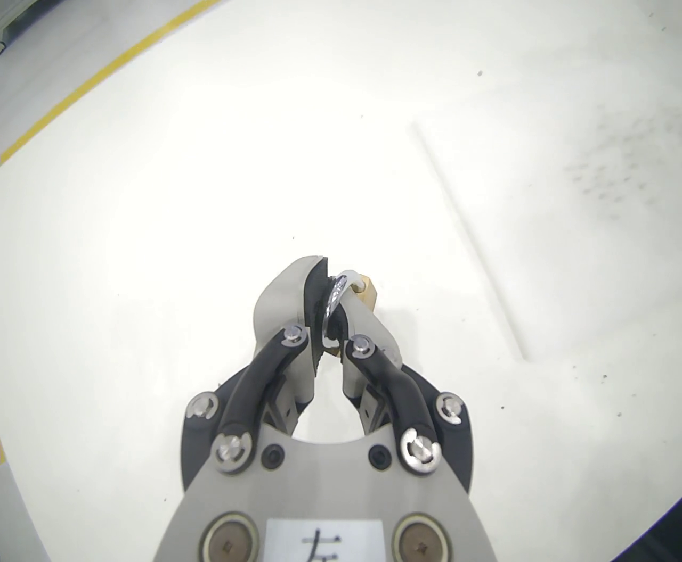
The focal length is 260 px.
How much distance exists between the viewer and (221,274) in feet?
0.67

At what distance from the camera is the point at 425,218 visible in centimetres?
19.2

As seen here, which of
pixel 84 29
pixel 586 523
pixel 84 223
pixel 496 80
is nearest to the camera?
pixel 586 523

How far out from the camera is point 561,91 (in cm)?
19.6

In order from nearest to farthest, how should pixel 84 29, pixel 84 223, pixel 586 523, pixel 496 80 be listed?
pixel 586 523 < pixel 496 80 < pixel 84 223 < pixel 84 29

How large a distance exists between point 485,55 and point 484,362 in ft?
0.85

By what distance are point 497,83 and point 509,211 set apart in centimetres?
11.8

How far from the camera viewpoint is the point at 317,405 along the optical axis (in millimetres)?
182

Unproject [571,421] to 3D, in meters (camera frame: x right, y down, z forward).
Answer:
(0.163, 0.096, 0.161)

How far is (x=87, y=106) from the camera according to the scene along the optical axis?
0.830 ft

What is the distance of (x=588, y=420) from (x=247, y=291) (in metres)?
0.26

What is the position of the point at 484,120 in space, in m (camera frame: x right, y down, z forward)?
(0.123, -0.131, 0.200)

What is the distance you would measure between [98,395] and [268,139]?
0.855 ft

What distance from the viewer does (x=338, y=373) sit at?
0.18 meters

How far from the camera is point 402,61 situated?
217 millimetres

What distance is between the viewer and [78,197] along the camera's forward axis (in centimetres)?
23.3

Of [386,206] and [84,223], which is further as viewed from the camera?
[84,223]

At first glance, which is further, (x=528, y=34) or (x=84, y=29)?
(x=84, y=29)

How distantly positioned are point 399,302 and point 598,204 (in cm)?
16.8

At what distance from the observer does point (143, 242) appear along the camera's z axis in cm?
21.7

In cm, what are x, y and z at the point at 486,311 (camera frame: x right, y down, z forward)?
(10.9, 2.1, 17.8)

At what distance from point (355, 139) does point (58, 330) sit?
312mm
